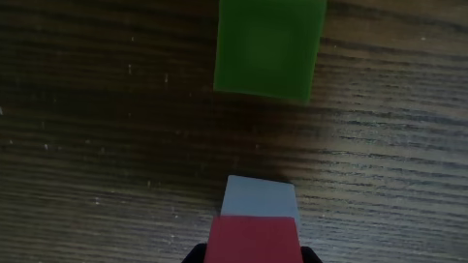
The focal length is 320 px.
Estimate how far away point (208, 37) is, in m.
0.104
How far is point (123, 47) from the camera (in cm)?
10.7
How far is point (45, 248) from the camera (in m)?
0.140
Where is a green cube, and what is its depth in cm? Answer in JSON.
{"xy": [269, 21], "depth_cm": 7.8}
